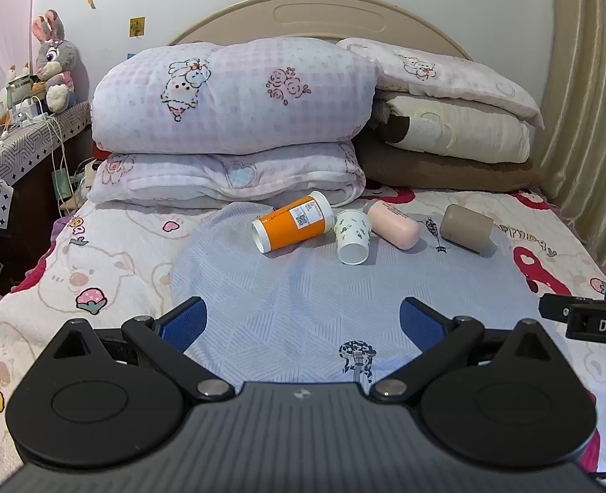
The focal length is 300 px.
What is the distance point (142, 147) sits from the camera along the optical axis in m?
0.552

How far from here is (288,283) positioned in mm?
480

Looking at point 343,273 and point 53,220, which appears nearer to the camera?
point 343,273

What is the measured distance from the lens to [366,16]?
0.828 meters

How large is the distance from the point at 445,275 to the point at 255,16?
39.72 inches

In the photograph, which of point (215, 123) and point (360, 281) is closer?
point (360, 281)

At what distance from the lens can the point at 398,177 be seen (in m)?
0.760

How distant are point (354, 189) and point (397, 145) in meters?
0.194

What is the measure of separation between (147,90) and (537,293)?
3.003 feet

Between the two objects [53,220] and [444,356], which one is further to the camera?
[53,220]

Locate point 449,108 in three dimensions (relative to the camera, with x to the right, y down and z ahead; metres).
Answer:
(0.385, -0.355, 0.662)

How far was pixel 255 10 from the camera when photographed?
813 millimetres

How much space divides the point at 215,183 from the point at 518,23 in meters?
1.432

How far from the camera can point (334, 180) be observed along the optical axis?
2.078 feet

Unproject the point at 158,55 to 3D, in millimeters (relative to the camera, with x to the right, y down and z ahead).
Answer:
(-340, -442, 543)

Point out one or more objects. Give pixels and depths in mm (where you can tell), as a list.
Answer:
- pale blue cloth [296,299]: 456 mm
- cluttered bedside table [17,125]

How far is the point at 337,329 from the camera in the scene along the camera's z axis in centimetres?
41.6

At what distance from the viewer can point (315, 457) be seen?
0.042 m
